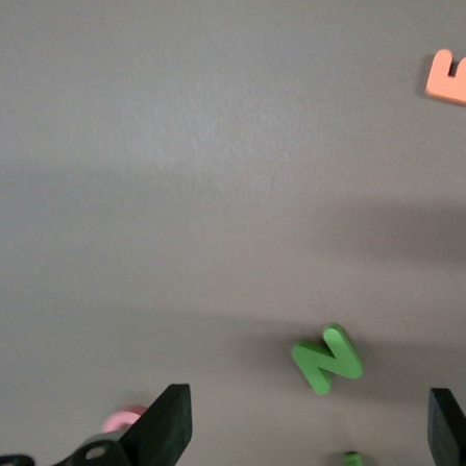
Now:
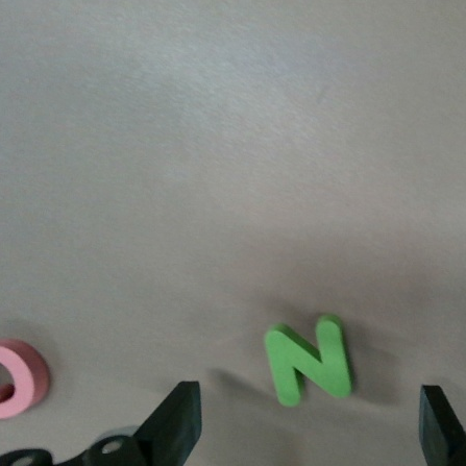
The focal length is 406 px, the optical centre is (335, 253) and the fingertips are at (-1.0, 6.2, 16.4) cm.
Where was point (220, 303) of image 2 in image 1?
[254, 339]
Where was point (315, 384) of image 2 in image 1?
[337, 375]
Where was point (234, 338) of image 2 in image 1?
[270, 358]
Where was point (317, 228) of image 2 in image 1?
[300, 269]
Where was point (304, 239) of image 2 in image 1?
[294, 279]
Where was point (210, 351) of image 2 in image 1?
[258, 373]
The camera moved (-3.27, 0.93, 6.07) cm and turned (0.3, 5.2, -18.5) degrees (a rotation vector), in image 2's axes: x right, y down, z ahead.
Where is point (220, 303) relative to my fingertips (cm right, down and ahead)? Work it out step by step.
In image 1: (254, 339)
Lens distortion: small
Without the rotation = (254, 339) rotated by (-0.3, -5.2, 18.5) degrees = (191, 306)
Shift in x = 191 - 220 = -29 px
Pixels from centre = 191 - 335 = -144 px
Depth = (focal length * move right - pixels from centre * move ahead) / shift = (406 * (-3.27) - (-144) * 6.07) / (-29) = (-1327.62 - (-874.08)) / (-29) = -453.54 / (-29) = 15.6 cm
Right of the camera = (x - centre x) * depth / focal length = (220 - 335) * 15.6 / 406 = -4.4 cm
Down from the camera = (y - centre y) * depth / focal length = (303 - 253) * 15.6 / 406 = 1.9 cm
Offset = (right, down, depth) - fingertips = (-4.4, 1.9, 15.6) - (-1.0, 6.2, 16.4) = (-3.4, -4.3, -0.8) cm
Between the fingers? no
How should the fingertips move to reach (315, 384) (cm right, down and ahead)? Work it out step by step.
In image 1: (337, 375)
Lens distortion: small
Without the rotation = (337, 375) rotated by (-0.3, -5.2, 18.5) degrees = (261, 367)
Shift in x = 261 - 315 = -54 px
Pixels from centre = 261 - 335 = -74 px
Depth = (focal length * move right - pixels from centre * move ahead) / shift = (406 * (-3.27) - (-74) * 6.07) / (-54) = (-1327.62 - (-449.18)) / (-54) = -878.44 / (-54) = 16.3 cm
Right of the camera = (x - centre x) * depth / focal length = (315 - 335) * 16.3 / 406 = -0.8 cm
Down from the camera = (y - centre y) * depth / focal length = (384 - 253) * 16.3 / 406 = 5.3 cm
Offset = (right, down, depth) - fingertips = (-0.8, 5.3, 16.3) - (-1.0, 6.2, 16.4) = (0.2, -0.9, -0.1) cm
Between the fingers? yes
